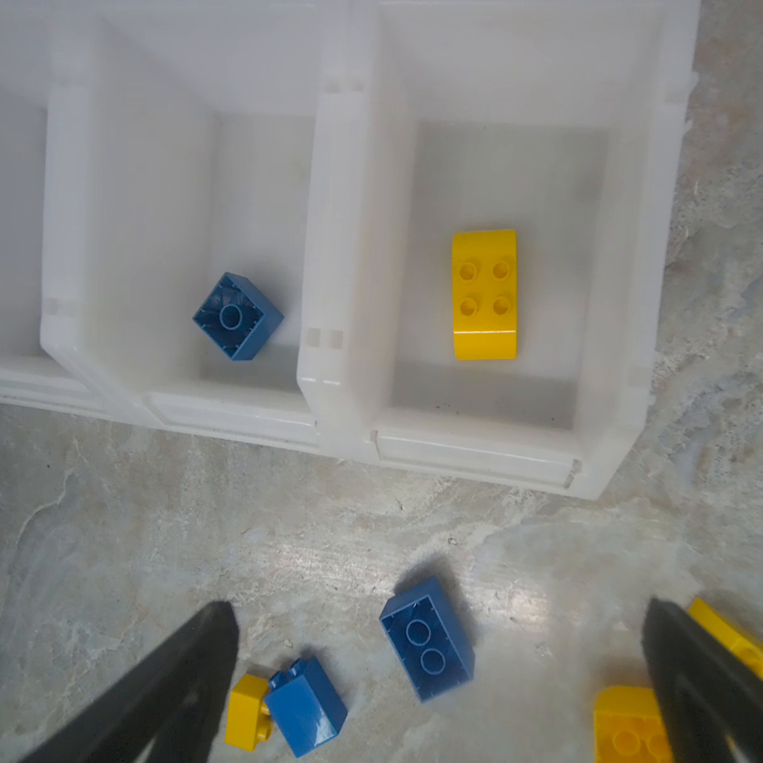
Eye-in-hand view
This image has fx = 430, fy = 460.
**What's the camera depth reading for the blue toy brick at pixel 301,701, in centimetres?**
24.6 centimeters

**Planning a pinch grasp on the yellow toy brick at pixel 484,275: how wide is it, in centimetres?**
3.1 centimeters

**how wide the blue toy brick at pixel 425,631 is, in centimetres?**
3.6 centimeters

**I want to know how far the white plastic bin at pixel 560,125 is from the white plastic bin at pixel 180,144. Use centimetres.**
19.7 centimeters

